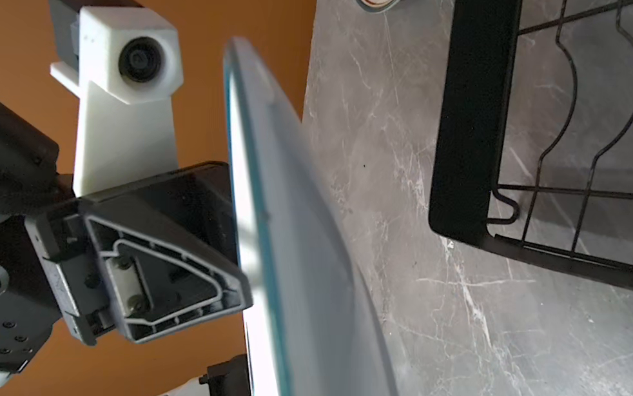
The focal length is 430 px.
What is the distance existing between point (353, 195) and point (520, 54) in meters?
0.265

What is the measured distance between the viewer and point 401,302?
0.411 m

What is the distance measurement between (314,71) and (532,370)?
0.506 m

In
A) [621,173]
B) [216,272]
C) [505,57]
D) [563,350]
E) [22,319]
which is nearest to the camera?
[216,272]

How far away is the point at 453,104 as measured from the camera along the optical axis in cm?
25.7

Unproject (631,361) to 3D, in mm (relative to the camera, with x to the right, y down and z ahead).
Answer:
(170, 82, 200)

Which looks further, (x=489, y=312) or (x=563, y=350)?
(x=489, y=312)

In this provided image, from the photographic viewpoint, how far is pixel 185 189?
238mm

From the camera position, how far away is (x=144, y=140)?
0.235 meters

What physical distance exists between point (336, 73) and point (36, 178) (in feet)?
1.271

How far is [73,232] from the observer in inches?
8.70

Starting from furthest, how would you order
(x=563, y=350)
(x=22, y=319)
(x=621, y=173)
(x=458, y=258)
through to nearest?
(x=458, y=258) > (x=22, y=319) > (x=563, y=350) > (x=621, y=173)

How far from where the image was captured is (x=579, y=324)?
0.757 ft

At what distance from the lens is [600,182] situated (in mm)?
228

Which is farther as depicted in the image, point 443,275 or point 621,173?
point 443,275

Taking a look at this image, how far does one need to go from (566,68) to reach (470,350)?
200mm

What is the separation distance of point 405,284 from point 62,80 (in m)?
0.296

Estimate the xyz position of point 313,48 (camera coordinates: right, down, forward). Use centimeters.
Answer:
(0.4, -19.9, 67.2)

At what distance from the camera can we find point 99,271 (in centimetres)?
22.9

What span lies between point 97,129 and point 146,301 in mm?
75

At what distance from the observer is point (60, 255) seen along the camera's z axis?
0.221m

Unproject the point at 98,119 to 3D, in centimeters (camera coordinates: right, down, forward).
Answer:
(-9.3, -3.0, 21.9)

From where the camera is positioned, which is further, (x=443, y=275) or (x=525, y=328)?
(x=443, y=275)
